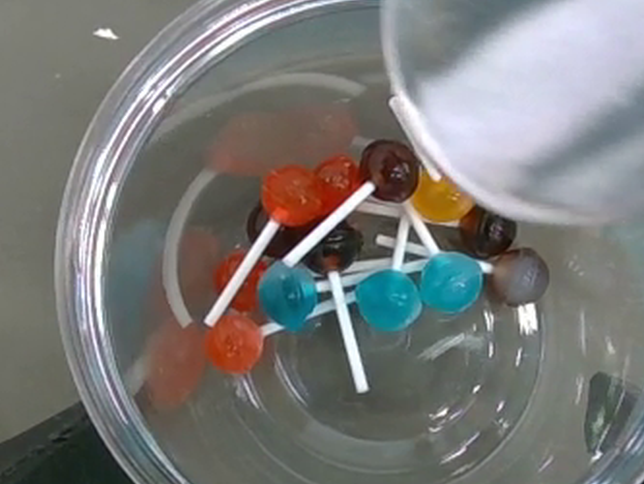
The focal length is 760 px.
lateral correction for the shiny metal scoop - right
